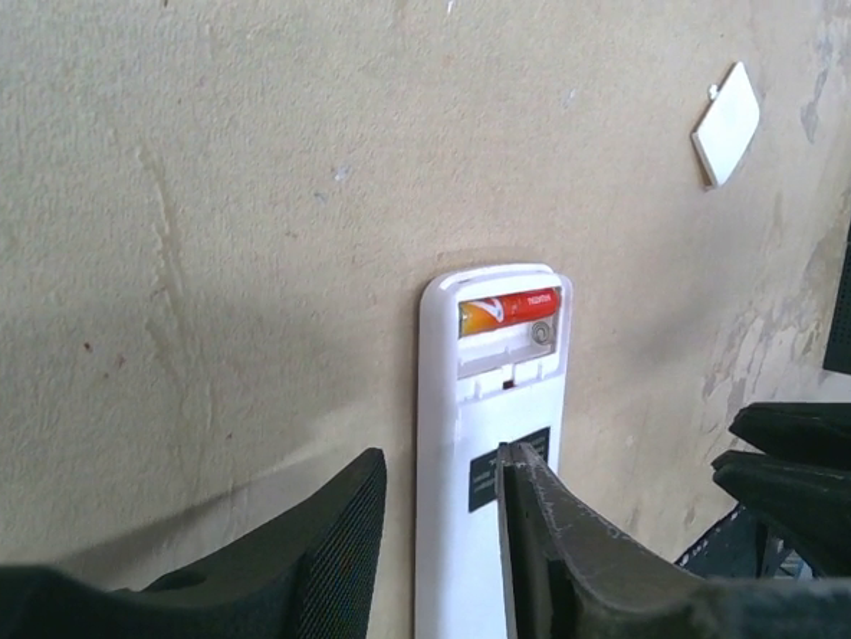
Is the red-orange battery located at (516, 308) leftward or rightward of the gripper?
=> That's right.
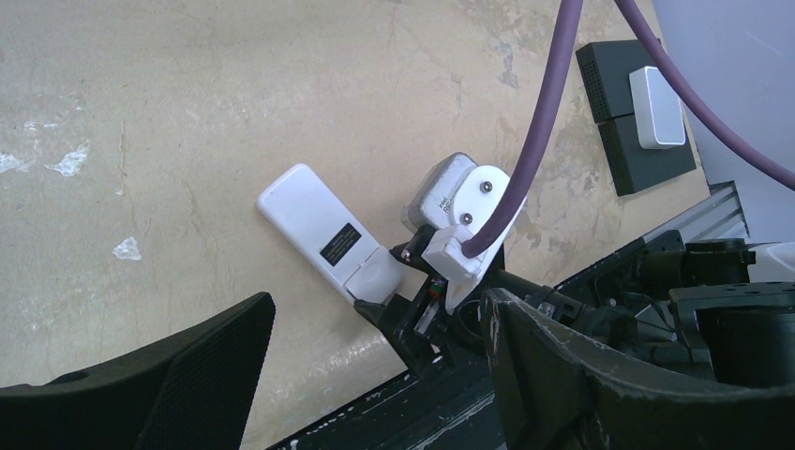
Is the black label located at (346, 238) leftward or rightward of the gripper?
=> That's left.
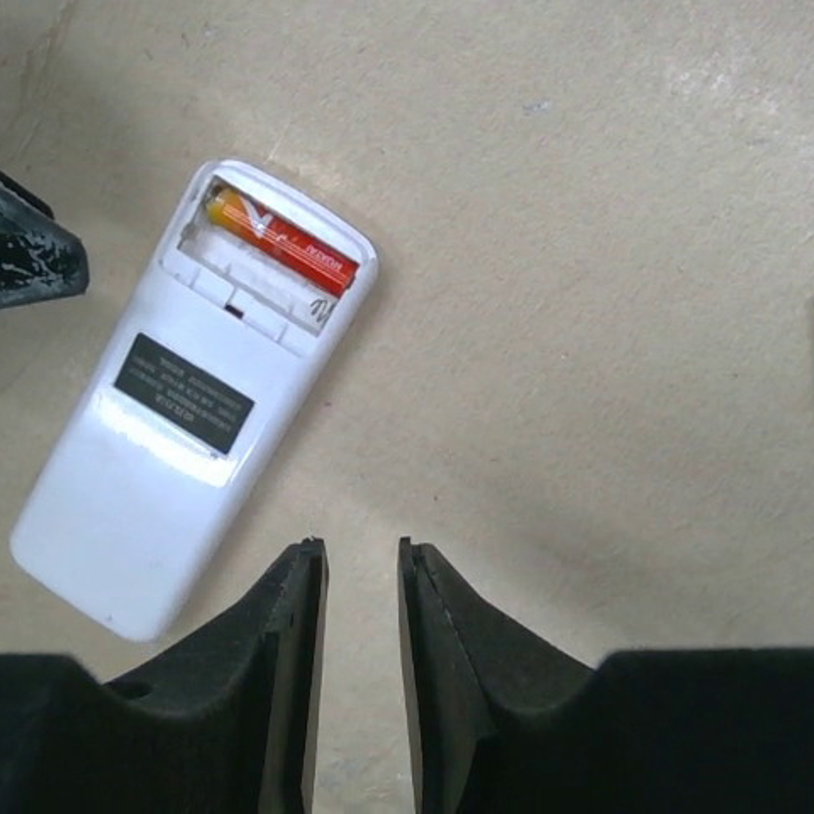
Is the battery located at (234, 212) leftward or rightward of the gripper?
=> That's left.
